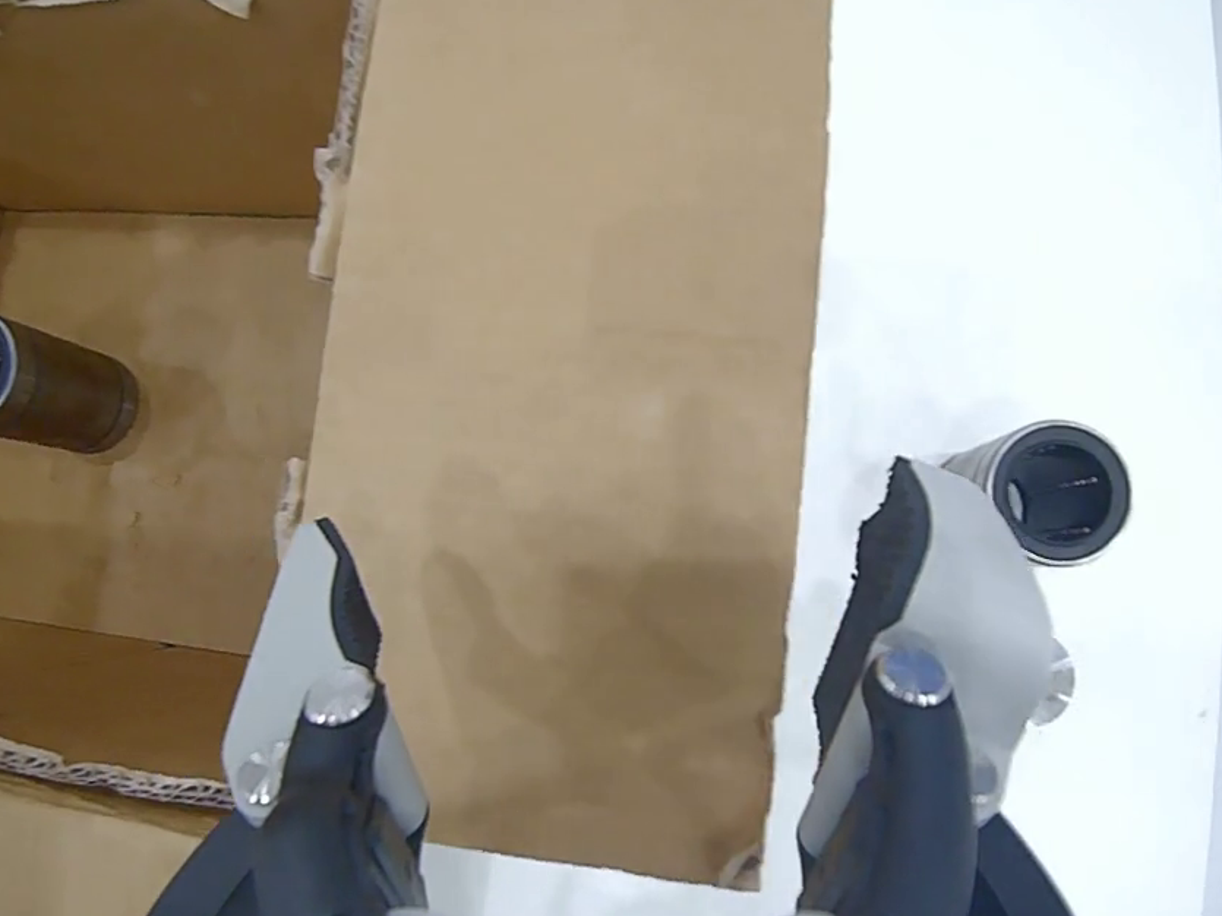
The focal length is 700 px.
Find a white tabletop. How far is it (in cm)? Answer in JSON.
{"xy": [1016, 129], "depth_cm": 31.7}
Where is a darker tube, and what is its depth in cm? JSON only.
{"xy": [18, 392], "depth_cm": 27.8}
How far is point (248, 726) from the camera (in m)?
0.090
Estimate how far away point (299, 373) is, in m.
0.335
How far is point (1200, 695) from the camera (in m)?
0.287
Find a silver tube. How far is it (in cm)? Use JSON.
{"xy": [1055, 485], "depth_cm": 26.3}
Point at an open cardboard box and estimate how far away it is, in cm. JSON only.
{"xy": [18, 817], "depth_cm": 16.8}
